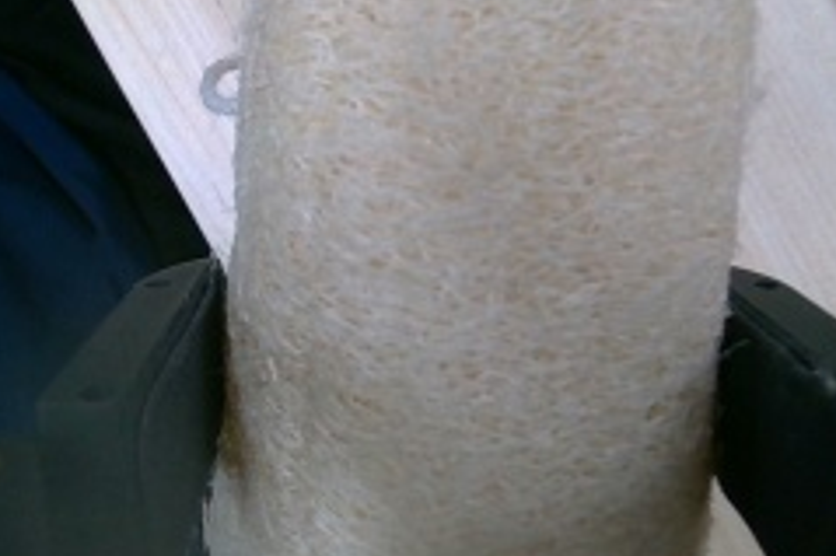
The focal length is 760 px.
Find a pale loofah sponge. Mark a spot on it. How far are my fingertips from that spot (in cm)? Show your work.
Where the fingertips would meet: at (443, 309), depth ≈ 11.2 cm
Pale loofah sponge: at (494, 61), depth ≈ 6.6 cm
Ahead = object depth - fingertip depth = 6.6 - 11.2 = -4.6 cm
Right of the fingertips ≈ 0.1 cm
Down from the fingertips ≈ -2.4 cm
Distance = √(ahead² + right² + down²) = √((-4.6)² + 0.1² + (-2.4)²) = 5.2 cm
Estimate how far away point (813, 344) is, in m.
0.08
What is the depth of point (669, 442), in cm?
7.7
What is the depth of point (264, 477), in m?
0.08
